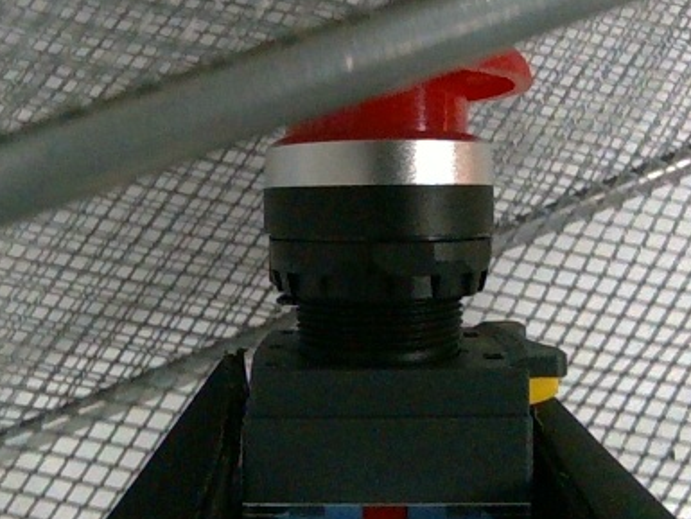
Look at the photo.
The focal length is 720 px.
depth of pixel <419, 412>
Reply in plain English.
Looking through the camera, pixel <419, 412> is about 3.1 in away.
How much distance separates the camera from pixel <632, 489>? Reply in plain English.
The range from the camera to pixel <632, 489> is 3.1 in.
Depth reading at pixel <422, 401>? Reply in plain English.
Pixel <422, 401> has a depth from the camera of 3.2 in.
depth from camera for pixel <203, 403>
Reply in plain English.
In camera coordinates, pixel <203, 403> has a depth of 3.4 in.
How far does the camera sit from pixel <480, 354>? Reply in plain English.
Seen from the camera, pixel <480, 354> lies at a depth of 3.4 in.
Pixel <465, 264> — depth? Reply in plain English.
The camera's distance to pixel <465, 264> comes out to 3.3 in.
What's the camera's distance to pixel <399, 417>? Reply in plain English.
From the viewpoint of this photo, pixel <399, 417> is 3.1 in away.
